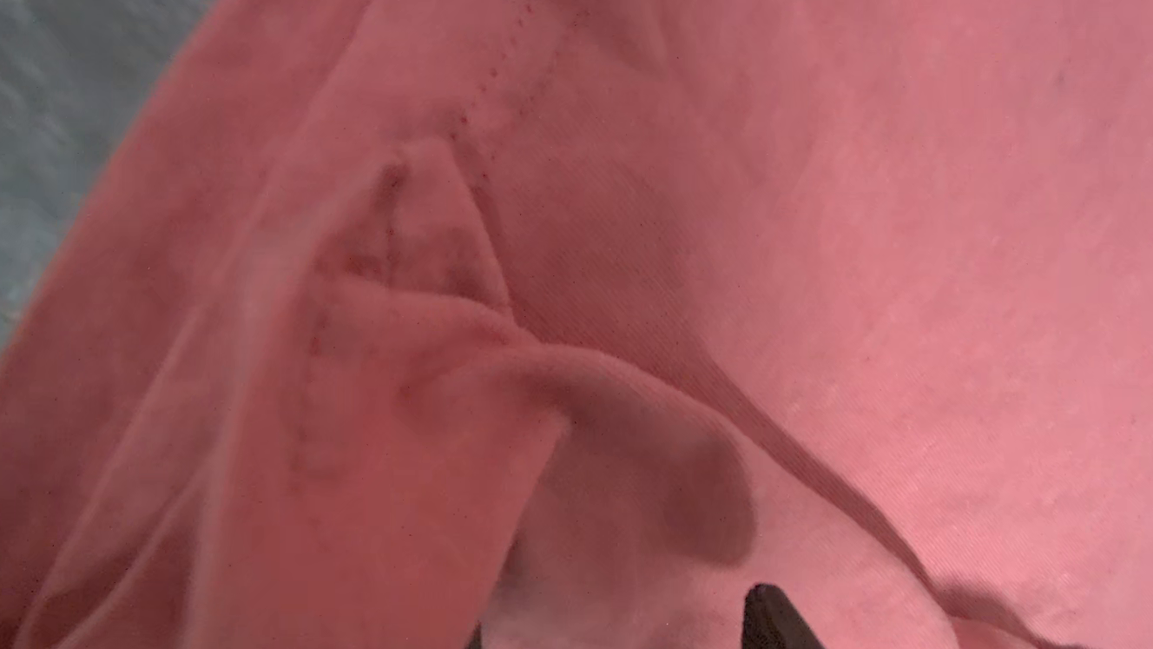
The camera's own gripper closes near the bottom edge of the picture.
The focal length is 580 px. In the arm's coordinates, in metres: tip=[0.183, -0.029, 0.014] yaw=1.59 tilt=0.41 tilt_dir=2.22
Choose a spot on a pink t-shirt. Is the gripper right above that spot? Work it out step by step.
Pink t-shirt: at (813, 199)
Going straight down, the gripper lands at: (595, 610)
Gap right in the image ≈ 0.036 m
Gap up in the image ≈ 0.064 m
Image right, in the arm's axes = (cos(yaw), sin(yaw)) = (cos(1.59), sin(1.59)) = (-0.019, 1.000)
Image up, in the arm's axes = (-sin(yaw), cos(yaw)) = (-1.000, -0.019)
Move = gap right × image right + gap up × image up = 0.036 × (-0.019, 1.000) + 0.064 × (-1.000, -0.019) = (-0.065, 0.035) m
New position = tip + move = (0.183, -0.029) + (-0.065, 0.035) = (0.118, 0.006) m
Length of the move = √((-0.065)² + 0.035²) = 0.074 m
Lined up (within 0.02 m)? 0.074 ≥ 0.02, so no
